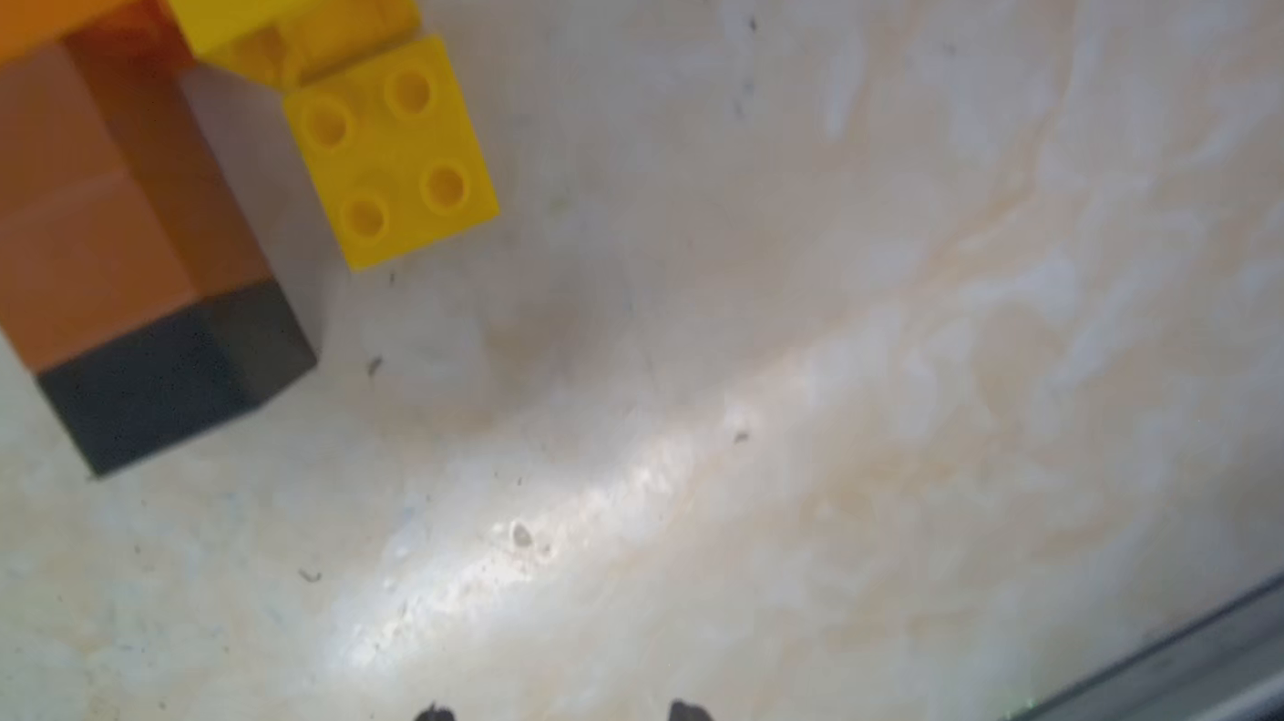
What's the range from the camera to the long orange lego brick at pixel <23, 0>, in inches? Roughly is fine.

3 in

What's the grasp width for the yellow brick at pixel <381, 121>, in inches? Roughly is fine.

1 in

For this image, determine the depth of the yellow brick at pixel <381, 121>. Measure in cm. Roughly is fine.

11 cm

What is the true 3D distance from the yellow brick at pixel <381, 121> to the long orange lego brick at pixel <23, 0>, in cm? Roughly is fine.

5 cm

